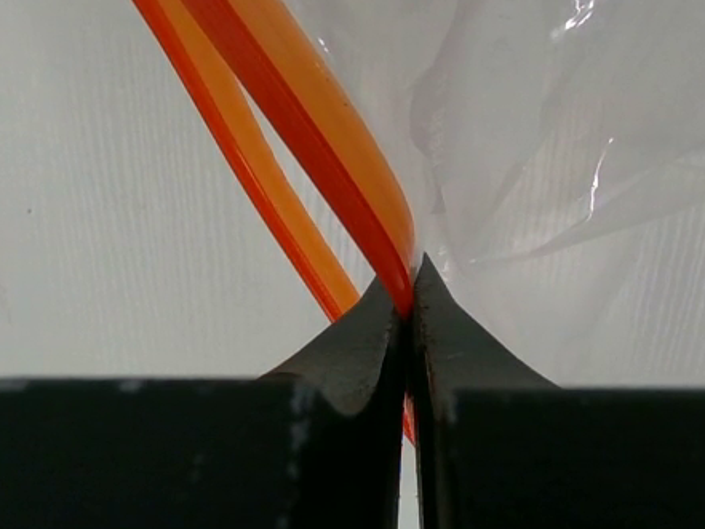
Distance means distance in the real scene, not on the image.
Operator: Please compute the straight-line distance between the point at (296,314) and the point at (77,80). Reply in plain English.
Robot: Around 15.1 cm.
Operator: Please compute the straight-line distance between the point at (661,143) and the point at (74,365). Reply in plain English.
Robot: Around 32.0 cm.
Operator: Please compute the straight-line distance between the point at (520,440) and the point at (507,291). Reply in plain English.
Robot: Around 28.8 cm.
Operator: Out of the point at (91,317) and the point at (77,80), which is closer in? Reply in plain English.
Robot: It's the point at (77,80).
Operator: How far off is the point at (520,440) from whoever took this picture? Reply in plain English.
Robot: It's 3.4 cm away.
